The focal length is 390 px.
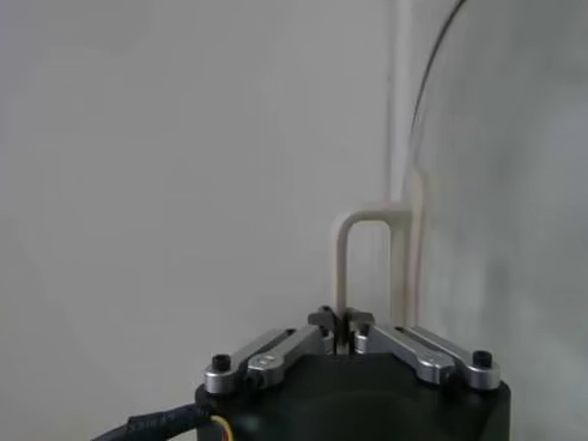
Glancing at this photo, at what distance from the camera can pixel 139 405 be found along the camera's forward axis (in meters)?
0.686

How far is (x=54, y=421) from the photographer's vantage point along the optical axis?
698 millimetres

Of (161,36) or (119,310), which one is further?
(119,310)

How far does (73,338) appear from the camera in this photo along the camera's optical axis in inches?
25.94

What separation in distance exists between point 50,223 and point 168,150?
0.214 m

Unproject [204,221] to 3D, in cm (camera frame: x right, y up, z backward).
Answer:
(-13.4, -0.1, -60.2)

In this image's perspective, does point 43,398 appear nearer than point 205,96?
No

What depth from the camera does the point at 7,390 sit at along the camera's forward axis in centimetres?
68.5

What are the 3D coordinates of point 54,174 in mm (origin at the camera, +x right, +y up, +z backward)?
(-348, 67, -592)

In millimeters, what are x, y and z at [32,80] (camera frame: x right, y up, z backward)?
(-357, 191, -560)

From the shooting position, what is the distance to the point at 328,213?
0.589 m

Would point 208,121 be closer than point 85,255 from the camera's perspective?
Yes

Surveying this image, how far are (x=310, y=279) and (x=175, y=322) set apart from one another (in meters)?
0.231

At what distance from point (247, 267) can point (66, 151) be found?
0.309 metres

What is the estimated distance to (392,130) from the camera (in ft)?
1.780

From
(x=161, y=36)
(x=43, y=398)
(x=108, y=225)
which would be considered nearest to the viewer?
(x=161, y=36)

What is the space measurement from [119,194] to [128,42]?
21.2cm

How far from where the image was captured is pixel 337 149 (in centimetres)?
56.6

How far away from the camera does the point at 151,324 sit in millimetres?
647

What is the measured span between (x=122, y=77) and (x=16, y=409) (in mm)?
587

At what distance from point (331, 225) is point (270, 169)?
12.3 centimetres

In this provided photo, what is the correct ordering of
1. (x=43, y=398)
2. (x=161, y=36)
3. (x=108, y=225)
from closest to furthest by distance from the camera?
(x=161, y=36), (x=108, y=225), (x=43, y=398)

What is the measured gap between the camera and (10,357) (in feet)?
2.194
